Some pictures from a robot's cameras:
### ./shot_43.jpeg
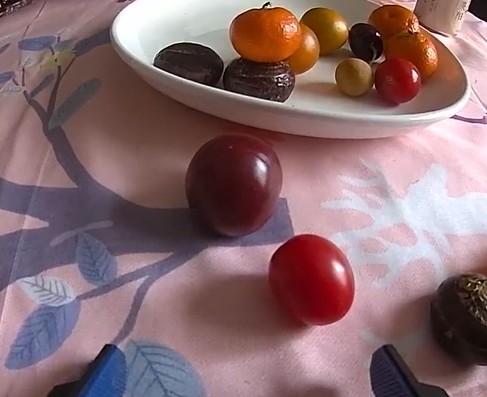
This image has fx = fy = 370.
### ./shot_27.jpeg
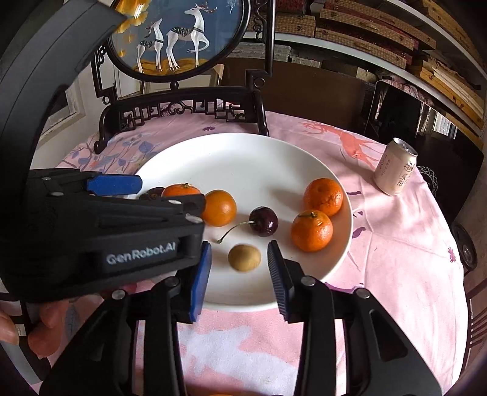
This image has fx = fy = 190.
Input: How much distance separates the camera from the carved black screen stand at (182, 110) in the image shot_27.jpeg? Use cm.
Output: 36.7cm.
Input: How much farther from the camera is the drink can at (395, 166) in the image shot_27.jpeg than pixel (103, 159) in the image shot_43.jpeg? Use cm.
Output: 4.3cm.
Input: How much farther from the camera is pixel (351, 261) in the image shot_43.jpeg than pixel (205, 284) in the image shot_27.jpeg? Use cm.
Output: 5.9cm.
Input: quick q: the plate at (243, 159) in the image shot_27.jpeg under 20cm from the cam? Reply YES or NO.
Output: NO.
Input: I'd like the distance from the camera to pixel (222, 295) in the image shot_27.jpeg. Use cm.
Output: 13.3cm.
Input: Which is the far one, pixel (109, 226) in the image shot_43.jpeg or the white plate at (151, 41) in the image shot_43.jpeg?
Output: The white plate at (151, 41) in the image shot_43.jpeg.
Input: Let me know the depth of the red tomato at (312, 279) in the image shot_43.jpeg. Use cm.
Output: 11.7cm.
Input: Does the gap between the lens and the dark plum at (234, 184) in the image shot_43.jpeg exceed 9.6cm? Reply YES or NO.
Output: YES.
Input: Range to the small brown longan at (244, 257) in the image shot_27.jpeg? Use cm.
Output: 14.7cm.
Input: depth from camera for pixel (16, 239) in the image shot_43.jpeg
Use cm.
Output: 14.6cm.
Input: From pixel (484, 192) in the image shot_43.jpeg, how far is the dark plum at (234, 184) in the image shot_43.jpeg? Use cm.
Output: 15.5cm.
